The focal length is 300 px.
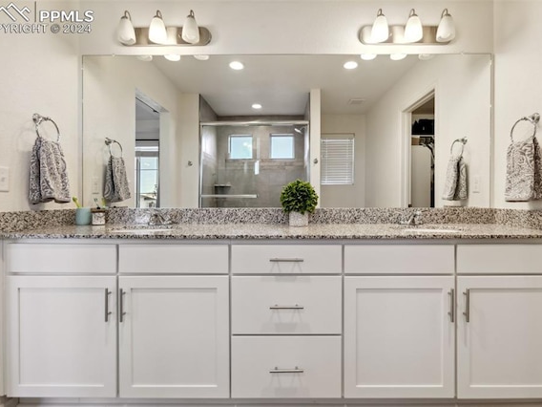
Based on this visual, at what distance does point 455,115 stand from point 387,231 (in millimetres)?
1015

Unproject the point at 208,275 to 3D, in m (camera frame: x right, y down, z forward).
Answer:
(-0.29, 0.34, 1.40)

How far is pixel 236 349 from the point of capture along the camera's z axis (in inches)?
54.9

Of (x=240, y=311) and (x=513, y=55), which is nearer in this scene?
(x=240, y=311)

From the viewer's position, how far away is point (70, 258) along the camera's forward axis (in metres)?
1.41

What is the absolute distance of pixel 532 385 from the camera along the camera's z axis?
1.35 meters

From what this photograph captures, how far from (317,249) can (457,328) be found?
2.44 feet

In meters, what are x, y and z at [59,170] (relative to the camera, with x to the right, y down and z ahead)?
(-1.14, -0.18, 1.64)

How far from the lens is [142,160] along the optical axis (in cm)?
197

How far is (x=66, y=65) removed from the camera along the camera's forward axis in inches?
72.7

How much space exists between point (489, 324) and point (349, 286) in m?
0.67

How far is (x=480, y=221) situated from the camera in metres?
1.86

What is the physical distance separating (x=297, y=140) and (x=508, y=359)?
1568mm

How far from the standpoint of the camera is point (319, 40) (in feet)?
6.20

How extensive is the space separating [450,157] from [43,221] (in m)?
2.44

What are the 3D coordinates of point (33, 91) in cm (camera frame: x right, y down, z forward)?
(-125, -59, 161)

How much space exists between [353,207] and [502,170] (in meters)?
0.92

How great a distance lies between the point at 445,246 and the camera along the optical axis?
1361mm

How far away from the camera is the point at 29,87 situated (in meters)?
1.58

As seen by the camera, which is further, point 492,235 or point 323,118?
point 323,118

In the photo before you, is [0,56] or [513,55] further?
[513,55]
